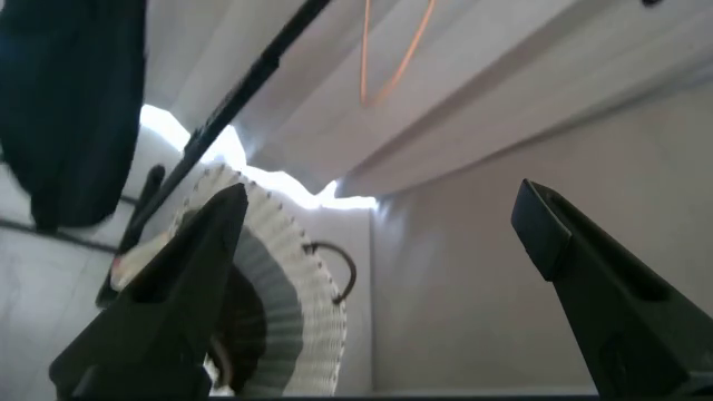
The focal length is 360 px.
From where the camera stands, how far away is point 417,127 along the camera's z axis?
113.1cm

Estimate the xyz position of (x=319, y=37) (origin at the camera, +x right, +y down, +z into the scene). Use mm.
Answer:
(-83, -398, 872)

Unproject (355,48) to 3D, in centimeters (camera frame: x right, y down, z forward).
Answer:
(0.7, -37.6, 88.7)

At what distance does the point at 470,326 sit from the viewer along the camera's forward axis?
1.124 metres

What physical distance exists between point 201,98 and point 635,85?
3.984 ft

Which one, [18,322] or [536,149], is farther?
[536,149]

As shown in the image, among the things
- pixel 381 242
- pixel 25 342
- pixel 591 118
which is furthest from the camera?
pixel 381 242

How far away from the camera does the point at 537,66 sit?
2.897 feet

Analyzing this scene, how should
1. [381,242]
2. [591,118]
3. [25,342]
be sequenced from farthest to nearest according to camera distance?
[381,242] > [591,118] > [25,342]

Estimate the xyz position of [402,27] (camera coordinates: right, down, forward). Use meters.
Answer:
(0.114, -0.399, 0.823)

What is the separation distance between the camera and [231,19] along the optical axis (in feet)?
2.773

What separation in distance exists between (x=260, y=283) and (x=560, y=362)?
0.810 metres

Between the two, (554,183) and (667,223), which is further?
(554,183)

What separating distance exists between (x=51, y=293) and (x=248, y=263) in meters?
0.424

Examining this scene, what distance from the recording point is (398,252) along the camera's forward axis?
4.728 ft

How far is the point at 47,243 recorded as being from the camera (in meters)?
0.800

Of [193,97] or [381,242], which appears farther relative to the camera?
[381,242]

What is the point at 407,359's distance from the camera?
4.052 ft

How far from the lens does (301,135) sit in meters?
1.144

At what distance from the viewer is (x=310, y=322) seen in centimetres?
81.3

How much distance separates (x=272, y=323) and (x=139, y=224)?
0.406 meters

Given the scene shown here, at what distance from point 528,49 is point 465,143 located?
37.1 cm

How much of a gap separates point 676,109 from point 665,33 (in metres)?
0.272
